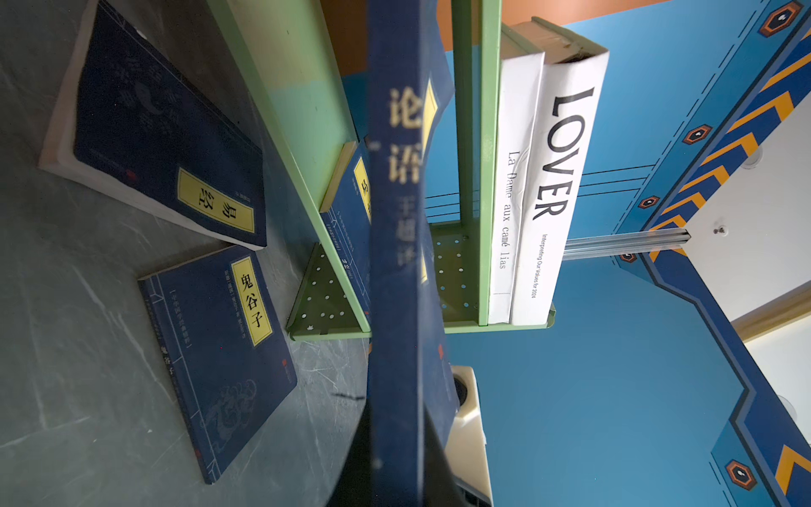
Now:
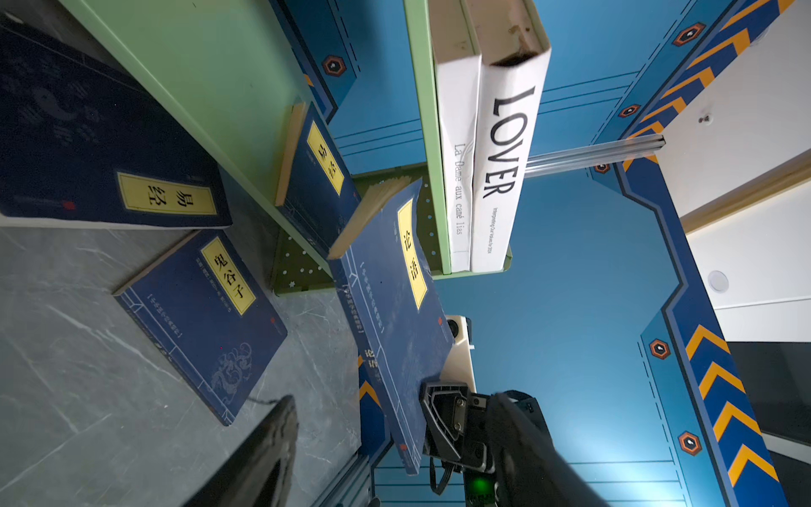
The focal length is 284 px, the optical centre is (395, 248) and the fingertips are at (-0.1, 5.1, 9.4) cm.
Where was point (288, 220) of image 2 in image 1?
[328, 231]
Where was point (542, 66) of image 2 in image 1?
[601, 68]
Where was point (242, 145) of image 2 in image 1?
[303, 151]
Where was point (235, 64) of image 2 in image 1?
[307, 90]
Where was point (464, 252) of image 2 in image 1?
[505, 294]
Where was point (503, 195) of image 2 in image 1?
[554, 218]
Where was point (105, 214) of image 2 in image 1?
[159, 195]
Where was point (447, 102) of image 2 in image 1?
[507, 101]
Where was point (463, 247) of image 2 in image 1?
[505, 288]
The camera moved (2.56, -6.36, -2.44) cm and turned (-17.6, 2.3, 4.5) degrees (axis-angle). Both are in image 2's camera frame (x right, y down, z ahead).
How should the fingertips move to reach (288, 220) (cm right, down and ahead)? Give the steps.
Same point in image 1: (328, 231)
Lens distortion: small
With the camera's turn undone = (328, 231) rotated by (17.6, -2.3, -4.5) degrees = (306, 145)
Shift in y = 145 − 220 = -75 px
Pixels from centre = 145 − 248 = -103 px
Depth = (focal length × move down − pixels from centre × move ahead) / shift = (284 × (-6.36) − (-103) × (-2.44)) / (-75) = (-1806.24 − 251.32) / (-75) = -2057.56 / (-75) = 27.4 cm
Right of the camera = (x − centre x) × depth / focal length = (288 − 395) × 27.4 / 284 = -10.3 cm
Down from the camera = (y − centre y) × depth / focal length = (220 − 248) × 27.4 / 284 = -2.7 cm
Offset = (right, down, depth) − fingertips = (-10.3, -2.7, 27.4) − (-0.1, 5.1, 9.4) = (-10.2, -7.8, 18.0) cm
Would closing now pinch that exact spot? no
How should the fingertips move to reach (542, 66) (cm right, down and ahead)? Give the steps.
Same point in image 1: (601, 68)
Lens distortion: small
With the camera's turn undone = (601, 68) rotated by (17.6, -2.3, -4.5) degrees = (623, -103)
Shift in y = -103 − 66 = -169 px
Pixels from centre = -103 − 248 = -351 px
Depth = (focal length × move down − pixels from centre × move ahead) / shift = (284 × (-6.36) − (-351) × (-2.44)) / (-169) = (-1806.24 − 856.44) / (-169) = -2662.68 / (-169) = 15.8 cm
Right of the camera ≈ 8.2 cm
Down from the camera ≈ -9.5 cm
Offset = (right, down, depth) − fingertips = (8.2, -9.5, 15.8) − (-0.1, 5.1, 9.4) = (8.3, -14.6, 6.4) cm
Would closing now pinch that exact spot? no
